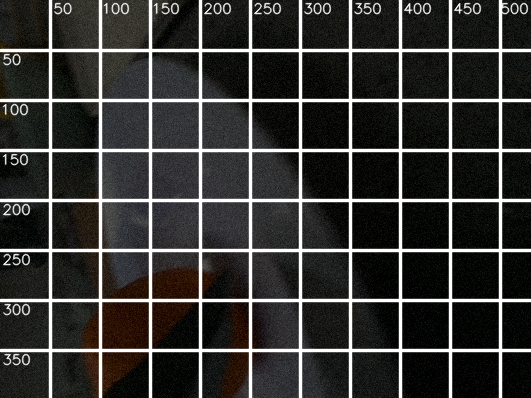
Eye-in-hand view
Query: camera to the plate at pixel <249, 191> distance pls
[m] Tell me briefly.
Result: Somewhere near 0.076 m.
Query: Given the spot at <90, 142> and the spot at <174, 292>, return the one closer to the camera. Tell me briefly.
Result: The spot at <174, 292> sits closer.
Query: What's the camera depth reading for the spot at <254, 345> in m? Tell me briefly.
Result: Close to 0.147 m.
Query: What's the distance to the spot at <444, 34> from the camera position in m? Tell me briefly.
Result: 0.066 m, roughly.
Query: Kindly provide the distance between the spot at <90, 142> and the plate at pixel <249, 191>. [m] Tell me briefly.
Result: 0.277 m or so.
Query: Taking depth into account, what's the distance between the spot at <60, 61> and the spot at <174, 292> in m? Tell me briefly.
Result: Best guess: 0.354 m.
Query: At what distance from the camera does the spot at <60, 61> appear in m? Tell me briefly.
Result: Somewhere near 0.364 m.
